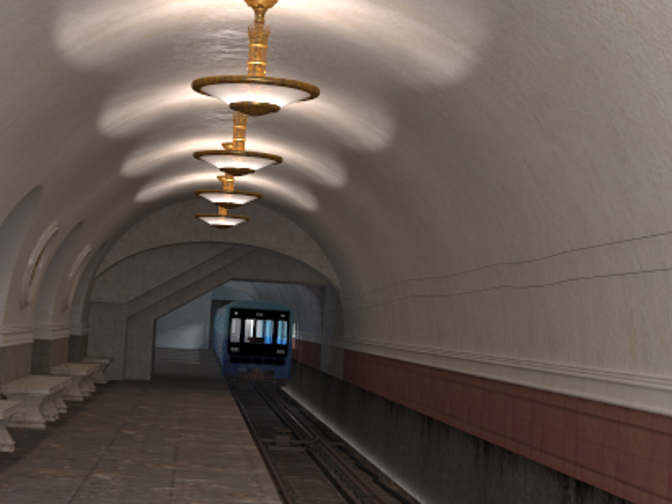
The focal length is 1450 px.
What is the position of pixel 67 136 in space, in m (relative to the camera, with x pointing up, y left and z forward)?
(1.21, 2.80, 14.99)

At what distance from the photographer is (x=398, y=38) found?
11698mm

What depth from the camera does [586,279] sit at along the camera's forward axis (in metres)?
11.8

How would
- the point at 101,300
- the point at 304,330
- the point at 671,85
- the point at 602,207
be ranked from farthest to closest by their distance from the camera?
the point at 304,330, the point at 101,300, the point at 602,207, the point at 671,85

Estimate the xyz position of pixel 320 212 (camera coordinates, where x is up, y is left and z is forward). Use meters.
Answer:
(0.70, 0.28, 25.86)

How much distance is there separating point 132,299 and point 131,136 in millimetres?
13606

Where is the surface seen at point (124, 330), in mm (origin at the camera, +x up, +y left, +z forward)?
(-1725, 4661, 31738)

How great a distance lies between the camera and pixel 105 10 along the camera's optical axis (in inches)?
424

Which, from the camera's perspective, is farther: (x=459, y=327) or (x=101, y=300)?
(x=101, y=300)

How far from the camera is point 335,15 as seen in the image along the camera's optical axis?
460 inches

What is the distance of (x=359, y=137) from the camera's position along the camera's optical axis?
667 inches

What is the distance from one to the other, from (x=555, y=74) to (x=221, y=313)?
145ft

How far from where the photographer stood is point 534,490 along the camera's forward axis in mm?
14024

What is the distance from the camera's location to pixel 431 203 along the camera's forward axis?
16783 mm

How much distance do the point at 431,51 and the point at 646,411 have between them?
10.9ft

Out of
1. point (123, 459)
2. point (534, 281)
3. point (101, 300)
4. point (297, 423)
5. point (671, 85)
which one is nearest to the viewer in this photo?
point (671, 85)

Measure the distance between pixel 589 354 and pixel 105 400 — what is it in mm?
13614

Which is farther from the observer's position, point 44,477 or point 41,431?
point 41,431

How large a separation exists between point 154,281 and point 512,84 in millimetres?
21003

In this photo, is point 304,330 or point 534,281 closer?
point 534,281

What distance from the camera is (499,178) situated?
1321cm

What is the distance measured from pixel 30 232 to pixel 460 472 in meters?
6.04

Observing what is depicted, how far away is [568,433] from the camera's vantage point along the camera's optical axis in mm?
12499
